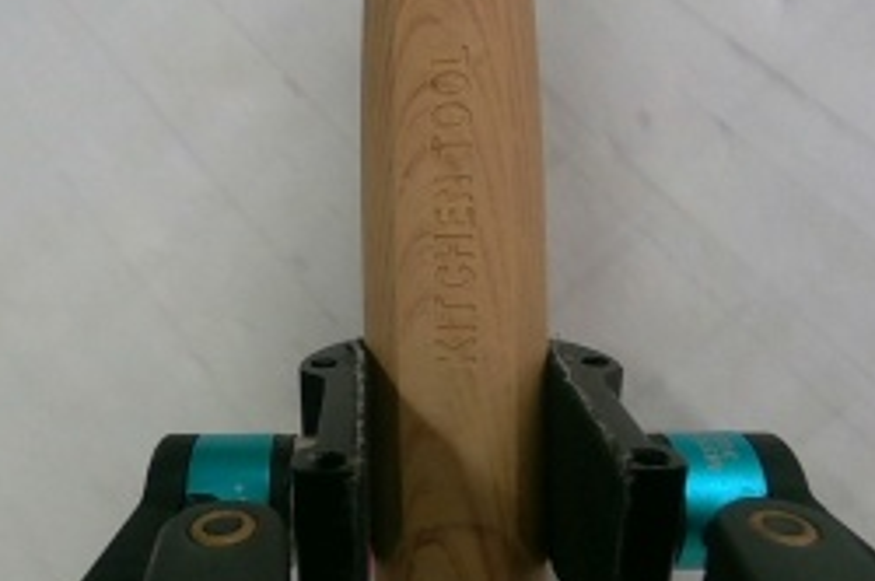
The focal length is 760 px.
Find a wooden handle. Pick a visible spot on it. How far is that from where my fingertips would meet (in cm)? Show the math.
Where the fingertips would meet: at (434, 421), depth ≈ 11.2 cm
Wooden handle: at (453, 159), depth ≈ 9.1 cm
Forward = object depth − fingertip depth = 9.1 − 11.2 = -2.1 cm
Right of the fingertips ≈ 0.1 cm
Down from the fingertips ≈ -3.3 cm
Straight-line distance = √(forward² + right² + down²) = √((-2.1)² + 0.1² + (-3.3)²) = 3.9 cm
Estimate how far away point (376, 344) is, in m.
0.093
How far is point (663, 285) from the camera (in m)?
0.117
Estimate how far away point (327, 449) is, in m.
0.071
